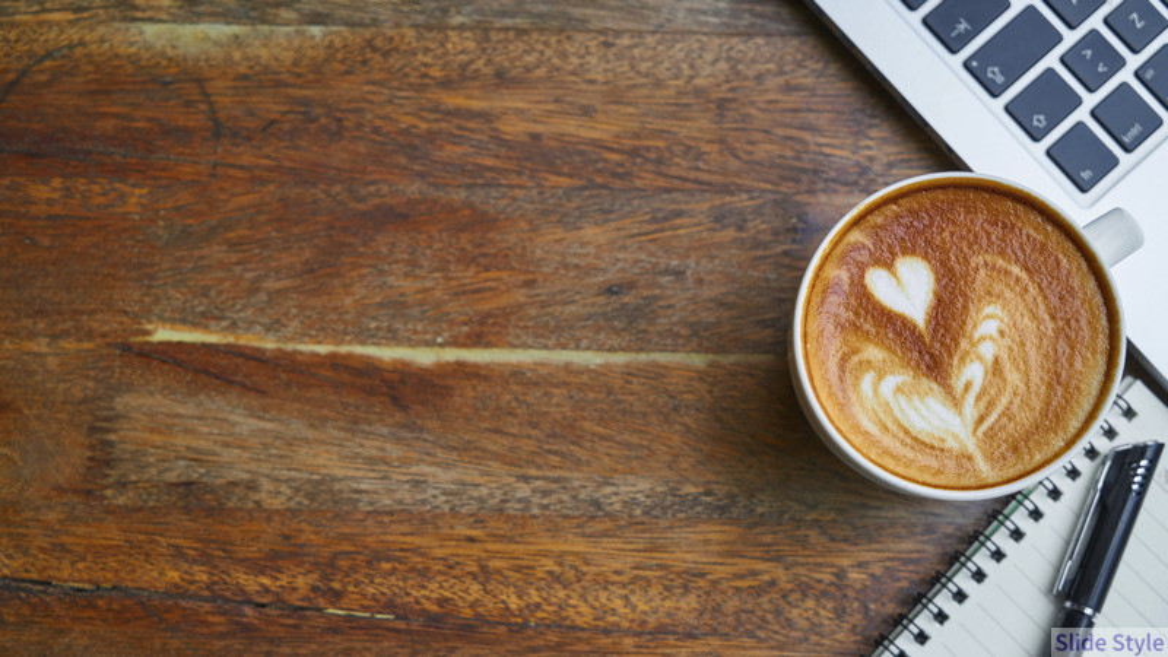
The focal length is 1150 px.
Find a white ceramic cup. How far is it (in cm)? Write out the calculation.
Pixel: (1103, 246)
Edge pixels: (816, 432), (1135, 222)
Size in pixels = sqrt((1135 - 816)**2 + (432 - 222)**2) = 382 px
Actual size ~ 10.6 cm
Distance = focal length * actual size / size in pixels = 1150 * 10.6 / 382 = 31.9 cm
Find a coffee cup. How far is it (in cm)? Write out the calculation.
Pixel: (961, 336)
Edge pixels: (806, 412), (1142, 240)
Size in pixels = sqrt((1142 - 806)**2 + (412 - 240)**2) = 377 px
Actual size ~ 10.5 cm
Distance = focal length * actual size / size in pixels = 1150 * 10.5 / 377 = 32.0 cm
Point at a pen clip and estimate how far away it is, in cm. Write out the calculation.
Pixel: (1084, 530)
Edge pixels: (1059, 594), (1113, 450)
Size in pixels = sqrt((1113 - 1059)**2 + (594 - 450)**2) = 154 px
Actual size ~ 4.5 cm
Distance = focal length * actual size / size in pixels = 1150 * 4.5 / 154 = 33.6 cm
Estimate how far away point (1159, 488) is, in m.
0.34
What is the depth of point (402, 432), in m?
0.36
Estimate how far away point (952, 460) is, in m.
0.32
